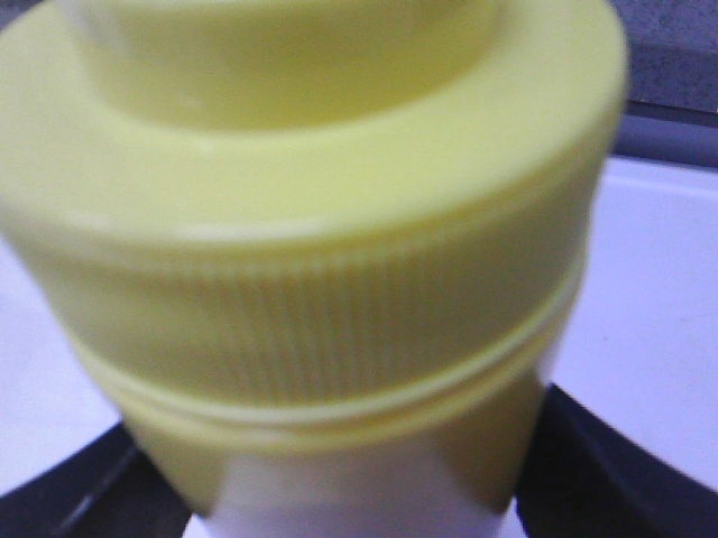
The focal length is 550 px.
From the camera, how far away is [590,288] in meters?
0.349

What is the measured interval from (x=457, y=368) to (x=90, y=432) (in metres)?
0.253

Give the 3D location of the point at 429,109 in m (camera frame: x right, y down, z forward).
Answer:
(0.014, -0.027, 0.101)

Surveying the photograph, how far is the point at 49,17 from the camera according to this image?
0.121m

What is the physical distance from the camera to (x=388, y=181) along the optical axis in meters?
0.081

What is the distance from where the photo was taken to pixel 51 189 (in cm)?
8.6

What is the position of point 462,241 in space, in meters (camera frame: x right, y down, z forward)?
(0.018, -0.002, 0.091)

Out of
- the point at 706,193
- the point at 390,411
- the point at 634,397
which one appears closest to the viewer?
the point at 390,411

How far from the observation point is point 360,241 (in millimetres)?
68

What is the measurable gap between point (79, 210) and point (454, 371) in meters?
0.058

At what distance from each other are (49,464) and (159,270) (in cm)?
25.5

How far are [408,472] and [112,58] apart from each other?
8.2cm

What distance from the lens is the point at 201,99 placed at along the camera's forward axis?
0.079m

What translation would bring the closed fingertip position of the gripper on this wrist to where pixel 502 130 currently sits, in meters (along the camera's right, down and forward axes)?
(0.031, -0.061, 0.011)

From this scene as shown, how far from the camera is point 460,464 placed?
0.077 meters

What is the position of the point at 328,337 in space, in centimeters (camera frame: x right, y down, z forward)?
(-0.3, 0.9, 6.4)

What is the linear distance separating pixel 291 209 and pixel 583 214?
0.508 feet

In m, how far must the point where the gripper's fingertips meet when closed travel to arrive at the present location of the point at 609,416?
0.243

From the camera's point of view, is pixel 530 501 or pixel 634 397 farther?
pixel 634 397

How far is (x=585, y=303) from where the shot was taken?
344 millimetres

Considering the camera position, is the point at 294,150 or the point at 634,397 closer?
the point at 294,150

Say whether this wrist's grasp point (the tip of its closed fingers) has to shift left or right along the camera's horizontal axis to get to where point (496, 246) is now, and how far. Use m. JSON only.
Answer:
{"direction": "right", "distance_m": 0.026}

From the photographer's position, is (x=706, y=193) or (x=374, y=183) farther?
(x=706, y=193)

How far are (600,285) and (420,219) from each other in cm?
31.0

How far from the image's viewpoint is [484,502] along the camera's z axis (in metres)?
0.068

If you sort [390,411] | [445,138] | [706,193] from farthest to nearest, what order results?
[706,193]
[445,138]
[390,411]

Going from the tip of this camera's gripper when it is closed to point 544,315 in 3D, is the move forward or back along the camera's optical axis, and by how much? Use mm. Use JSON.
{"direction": "forward", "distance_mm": 35}
